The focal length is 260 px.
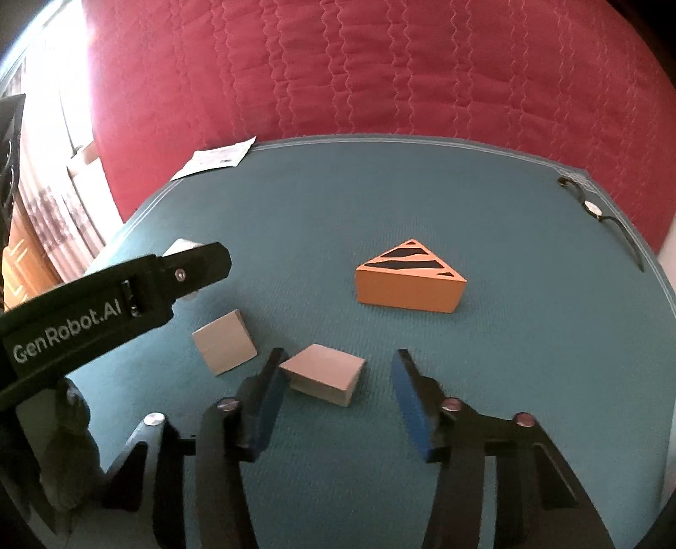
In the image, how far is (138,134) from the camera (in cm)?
40.5

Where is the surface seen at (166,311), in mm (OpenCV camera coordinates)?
(-47, 6, 61)

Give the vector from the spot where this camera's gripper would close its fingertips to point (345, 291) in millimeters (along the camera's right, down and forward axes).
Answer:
(4, -34, 36)

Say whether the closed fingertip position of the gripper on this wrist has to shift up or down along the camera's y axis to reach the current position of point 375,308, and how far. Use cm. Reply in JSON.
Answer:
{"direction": "up", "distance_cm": 2.4}

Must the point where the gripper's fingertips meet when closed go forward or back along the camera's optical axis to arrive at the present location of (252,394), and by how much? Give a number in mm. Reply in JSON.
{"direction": "back", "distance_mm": 47}

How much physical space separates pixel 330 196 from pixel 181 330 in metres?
0.180

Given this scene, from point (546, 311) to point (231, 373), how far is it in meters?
0.204

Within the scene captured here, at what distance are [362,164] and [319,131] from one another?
172mm

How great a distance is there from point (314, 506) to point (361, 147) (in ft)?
1.264

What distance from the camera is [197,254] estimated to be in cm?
10.2

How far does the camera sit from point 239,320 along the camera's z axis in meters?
0.142

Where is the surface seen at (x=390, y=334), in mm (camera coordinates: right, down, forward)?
(29, 26, 142)

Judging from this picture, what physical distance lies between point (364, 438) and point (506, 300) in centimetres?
12.2

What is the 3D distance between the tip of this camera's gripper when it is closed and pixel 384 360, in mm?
23

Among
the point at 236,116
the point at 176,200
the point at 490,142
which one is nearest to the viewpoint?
the point at 176,200

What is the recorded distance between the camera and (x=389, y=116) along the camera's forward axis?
0.356 m

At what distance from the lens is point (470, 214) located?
20.8 centimetres

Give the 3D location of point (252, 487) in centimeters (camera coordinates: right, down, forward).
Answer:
(-4.1, 9.4, 9.2)

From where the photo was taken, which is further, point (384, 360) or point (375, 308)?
point (375, 308)

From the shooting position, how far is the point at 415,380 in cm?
8.9

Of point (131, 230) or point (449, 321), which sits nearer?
point (449, 321)

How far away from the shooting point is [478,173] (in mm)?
263

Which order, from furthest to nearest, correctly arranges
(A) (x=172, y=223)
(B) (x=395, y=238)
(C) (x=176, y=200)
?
(C) (x=176, y=200) → (A) (x=172, y=223) → (B) (x=395, y=238)

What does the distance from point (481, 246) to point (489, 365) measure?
10.0 cm

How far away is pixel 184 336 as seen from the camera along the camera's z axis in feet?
0.504

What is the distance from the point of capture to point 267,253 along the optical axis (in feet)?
0.653

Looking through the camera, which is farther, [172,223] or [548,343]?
[172,223]
